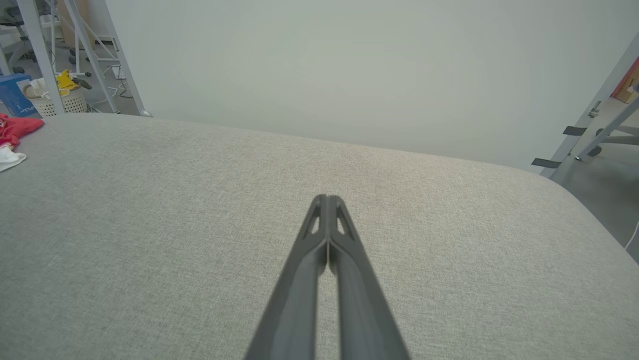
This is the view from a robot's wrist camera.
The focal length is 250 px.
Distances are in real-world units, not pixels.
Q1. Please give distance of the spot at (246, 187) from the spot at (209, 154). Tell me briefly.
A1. Estimated: 106 millimeters.

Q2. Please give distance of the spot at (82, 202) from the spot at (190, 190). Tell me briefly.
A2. Estimated: 126 millimeters.

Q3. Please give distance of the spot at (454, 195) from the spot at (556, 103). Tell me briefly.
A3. Estimated: 412 millimeters.

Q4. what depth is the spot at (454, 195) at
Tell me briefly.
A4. Around 344 millimeters.

